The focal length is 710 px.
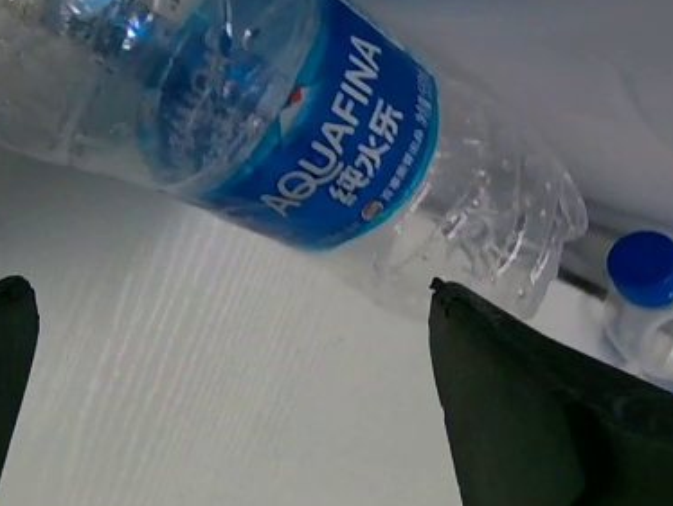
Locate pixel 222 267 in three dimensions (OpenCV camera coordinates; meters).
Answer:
(-0.034, 0.004, 0.206)

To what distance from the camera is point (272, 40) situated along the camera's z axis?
123 millimetres

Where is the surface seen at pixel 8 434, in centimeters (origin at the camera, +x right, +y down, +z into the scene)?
(-6.2, 3.5, 12.9)

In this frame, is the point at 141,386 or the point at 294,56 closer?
the point at 294,56

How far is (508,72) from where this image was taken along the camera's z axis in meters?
0.184

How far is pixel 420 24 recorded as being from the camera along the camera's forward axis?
17.0cm

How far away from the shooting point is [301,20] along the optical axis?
12.7cm

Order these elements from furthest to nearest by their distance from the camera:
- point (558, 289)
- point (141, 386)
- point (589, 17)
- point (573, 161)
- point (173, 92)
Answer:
point (558, 289) > point (573, 161) > point (141, 386) > point (589, 17) > point (173, 92)

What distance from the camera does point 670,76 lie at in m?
0.160

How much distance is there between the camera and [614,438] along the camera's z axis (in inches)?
3.01

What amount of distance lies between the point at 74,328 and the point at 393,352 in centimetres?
13.2

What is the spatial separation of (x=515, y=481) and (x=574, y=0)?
88mm

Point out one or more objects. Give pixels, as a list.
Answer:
- clear Aquafina bottle [233, 81]

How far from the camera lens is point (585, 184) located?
0.293 m

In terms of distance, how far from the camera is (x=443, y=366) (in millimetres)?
141

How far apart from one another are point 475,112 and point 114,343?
0.113 meters
